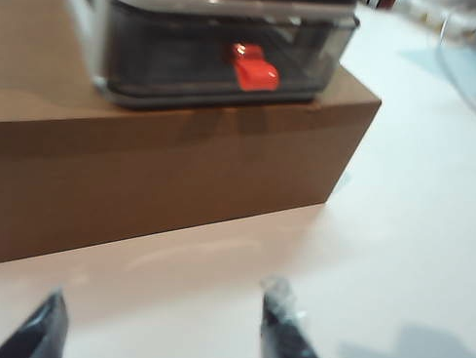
Estimate the camera's range to the red handle at (253,72). 220 millimetres
Gripper aimed at the red handle at (253,72), within 10 millimetres? Return a boolean. False
